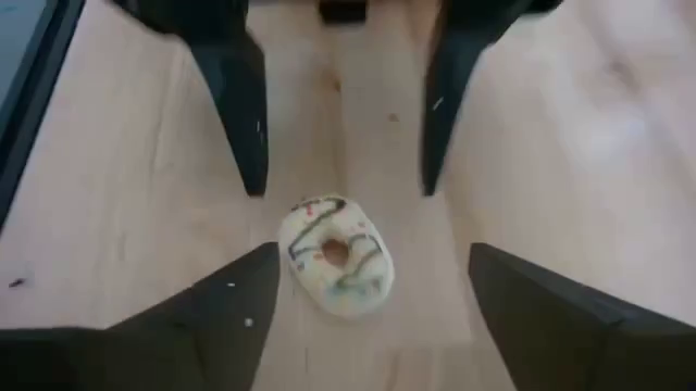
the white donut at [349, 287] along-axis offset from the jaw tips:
2.1 centimetres
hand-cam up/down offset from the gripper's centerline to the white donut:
down 2.6 centimetres
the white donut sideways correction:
left 1.0 centimetres
